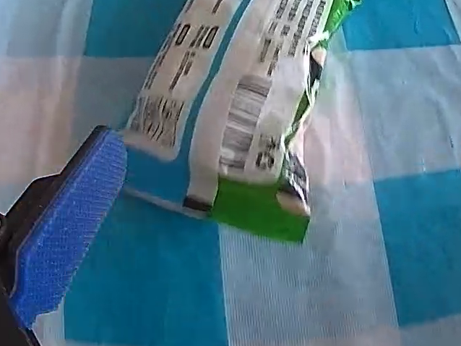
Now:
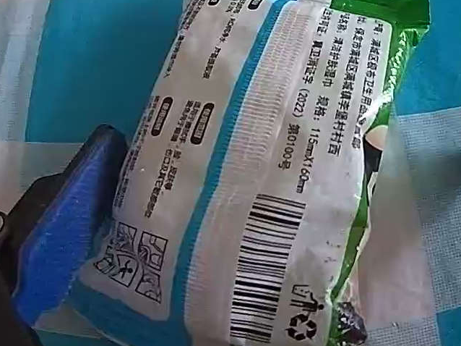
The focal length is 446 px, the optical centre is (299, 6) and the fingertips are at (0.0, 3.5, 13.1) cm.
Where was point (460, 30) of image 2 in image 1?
[393, 2]
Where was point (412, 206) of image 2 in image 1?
[356, 108]
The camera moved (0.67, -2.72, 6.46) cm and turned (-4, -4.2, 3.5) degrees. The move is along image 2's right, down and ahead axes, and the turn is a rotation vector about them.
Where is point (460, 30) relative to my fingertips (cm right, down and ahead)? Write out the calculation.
Same point in image 1: (393, 2)
Lens distortion: small
With the camera's turn undone = (393, 2) rotated by (4, 4.2, -3.5) degrees = (427, -36)
Parallax in y = -36 − 30 = -66 px
Pixels from centre = -36 − 6 = -42 px
Depth = (focal length × move down − pixels from centre × move ahead) / parallax = (446 × (-2.72) − (-42) × 6.46) / (-66) = (-1213.12 − (-271.32)) / (-66) = -941.8 / (-66) = 14.3 cm
Right of the camera ≈ 5.4 cm
Down from the camera ≈ 0.8 cm
From the fingertips = (right, down, depth) − fingertips = (5.4, 0.8, 14.3) − (0.0, 3.5, 13.1) = (5.4, -2.7, 1.2) cm
Would closing now pinch that exact spot? no
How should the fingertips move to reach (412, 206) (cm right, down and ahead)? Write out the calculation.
Same point in image 1: (356, 108)
Lens distortion: too large to triangulate
Depth ≈ 10.7 cm
Right of the camera ≈ 3.0 cm
Down from the camera ≈ 5.3 cm
From the fingertips = (right, down, depth) − fingertips = (3.0, 5.3, 10.7) − (0.0, 3.5, 13.1) = (3.0, 1.8, -2.4) cm
Would closing now pinch that exact spot? maybe
